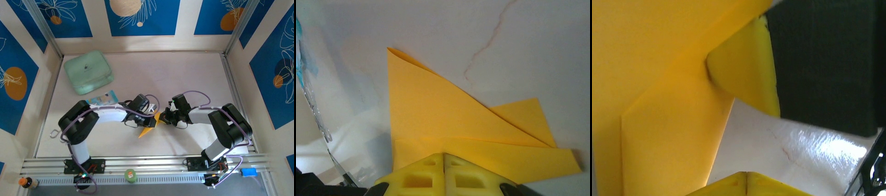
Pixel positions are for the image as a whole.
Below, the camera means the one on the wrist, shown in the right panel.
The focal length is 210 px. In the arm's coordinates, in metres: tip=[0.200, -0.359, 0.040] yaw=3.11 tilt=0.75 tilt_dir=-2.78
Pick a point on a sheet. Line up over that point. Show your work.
Sheet: pixel (654, 86)
Going straight down, the gripper lands at: (720, 166)
Offset right in the picture: about -0.030 m
Offset up in the picture: about 0.045 m
Picture right, in the arm's axes = (cos(yaw), sin(yaw)) = (cos(3.11), sin(3.11)) = (-1.000, 0.032)
Picture up, in the arm's axes = (-sin(yaw), cos(yaw)) = (-0.032, -1.000)
Move = offset right * picture right + offset up * picture up = -0.030 * (-1.000, 0.032) + 0.045 * (-0.032, -1.000) = (0.029, -0.046) m
New position = tip + move = (0.200, -0.359) + (0.029, -0.046) = (0.229, -0.405) m
Distance to move = sqrt(0.029^2 + (-0.046)^2) = 0.054 m
Lined up before moving (within 0.02 m)? 0.054 >= 0.02, so no
